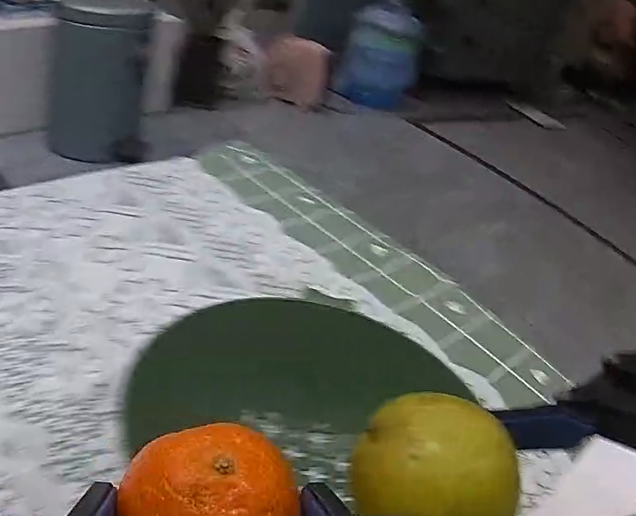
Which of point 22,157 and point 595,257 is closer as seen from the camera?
point 22,157

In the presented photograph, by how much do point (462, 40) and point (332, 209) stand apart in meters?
2.44

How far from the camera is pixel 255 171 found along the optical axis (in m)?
0.72

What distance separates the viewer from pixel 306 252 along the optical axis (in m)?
0.59

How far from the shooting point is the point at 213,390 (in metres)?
0.37

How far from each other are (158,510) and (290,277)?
0.42 metres

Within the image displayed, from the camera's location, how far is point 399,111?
101.59 inches

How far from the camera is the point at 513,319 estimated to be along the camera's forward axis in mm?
1459

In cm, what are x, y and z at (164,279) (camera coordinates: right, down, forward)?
(-12.2, 1.6, 50.2)

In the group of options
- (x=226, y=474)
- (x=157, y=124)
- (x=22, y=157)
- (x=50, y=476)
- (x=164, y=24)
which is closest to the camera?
(x=226, y=474)

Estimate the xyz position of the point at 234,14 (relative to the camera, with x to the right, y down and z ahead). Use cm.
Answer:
(-25.8, -83.4, 207.2)

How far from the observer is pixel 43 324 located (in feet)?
1.37

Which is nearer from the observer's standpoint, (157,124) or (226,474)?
(226,474)

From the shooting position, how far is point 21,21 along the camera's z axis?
1.47 meters

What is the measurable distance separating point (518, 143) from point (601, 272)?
3.395ft

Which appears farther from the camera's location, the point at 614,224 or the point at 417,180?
the point at 614,224

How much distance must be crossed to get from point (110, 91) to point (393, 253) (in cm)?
109.6

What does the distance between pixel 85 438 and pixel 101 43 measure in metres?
1.28

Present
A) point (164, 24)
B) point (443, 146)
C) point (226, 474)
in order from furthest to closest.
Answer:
point (443, 146) → point (164, 24) → point (226, 474)

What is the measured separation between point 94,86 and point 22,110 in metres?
0.26

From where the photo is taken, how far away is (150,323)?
1.486 feet

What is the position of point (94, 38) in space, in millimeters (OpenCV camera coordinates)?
(-503, -531, 1393)

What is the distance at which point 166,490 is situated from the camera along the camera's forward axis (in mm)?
129
